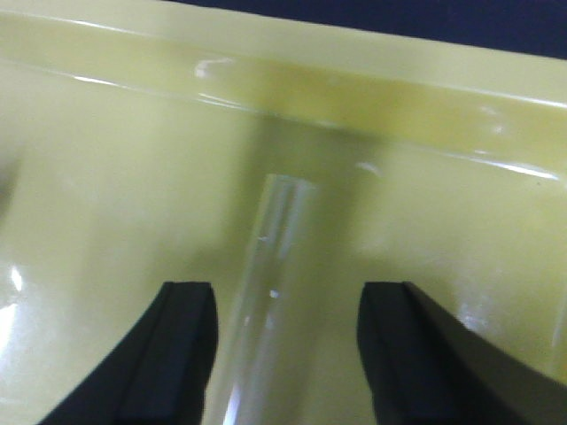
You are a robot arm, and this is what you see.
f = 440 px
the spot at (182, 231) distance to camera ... 166 millimetres.
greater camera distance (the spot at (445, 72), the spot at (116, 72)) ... The spot at (116, 72).
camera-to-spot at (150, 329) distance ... 89 millimetres.
